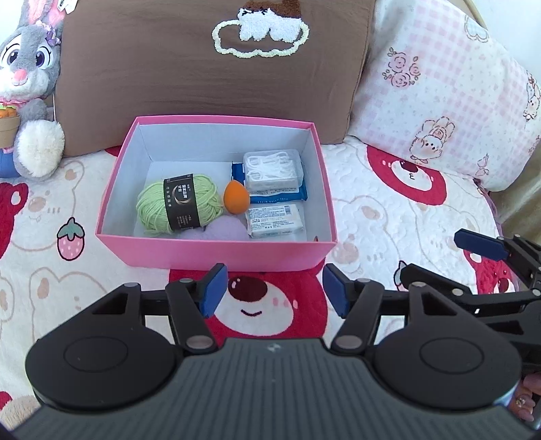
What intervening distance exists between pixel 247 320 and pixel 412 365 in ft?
0.99

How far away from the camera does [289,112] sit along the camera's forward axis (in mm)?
419

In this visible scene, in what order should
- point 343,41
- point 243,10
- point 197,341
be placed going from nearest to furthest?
point 197,341 → point 243,10 → point 343,41

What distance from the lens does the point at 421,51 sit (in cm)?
32.5

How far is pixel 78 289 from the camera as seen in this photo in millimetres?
297

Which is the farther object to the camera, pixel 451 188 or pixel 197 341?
pixel 451 188

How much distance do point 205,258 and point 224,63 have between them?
30.2cm

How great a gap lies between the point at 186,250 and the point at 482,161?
2.341 ft

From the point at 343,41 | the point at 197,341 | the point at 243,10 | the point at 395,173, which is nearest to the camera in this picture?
the point at 197,341

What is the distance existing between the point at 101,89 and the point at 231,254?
379 mm

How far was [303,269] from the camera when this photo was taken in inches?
14.28

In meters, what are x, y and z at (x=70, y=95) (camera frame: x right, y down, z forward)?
(-0.390, -0.235, 0.330)

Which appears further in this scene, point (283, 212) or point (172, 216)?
point (283, 212)

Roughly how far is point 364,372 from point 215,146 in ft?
1.34

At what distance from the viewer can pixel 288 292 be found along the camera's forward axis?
0.36 meters

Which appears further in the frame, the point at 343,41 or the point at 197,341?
the point at 343,41

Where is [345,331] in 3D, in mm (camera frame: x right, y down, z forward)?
(21, 32, 66)

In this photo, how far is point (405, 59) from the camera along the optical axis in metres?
0.35

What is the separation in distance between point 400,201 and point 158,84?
1.660 ft

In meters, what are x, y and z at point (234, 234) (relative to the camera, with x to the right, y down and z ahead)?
(-0.050, 0.020, 0.350)

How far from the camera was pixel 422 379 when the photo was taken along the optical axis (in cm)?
4.3

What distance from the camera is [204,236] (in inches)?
13.74

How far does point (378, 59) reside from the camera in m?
0.38
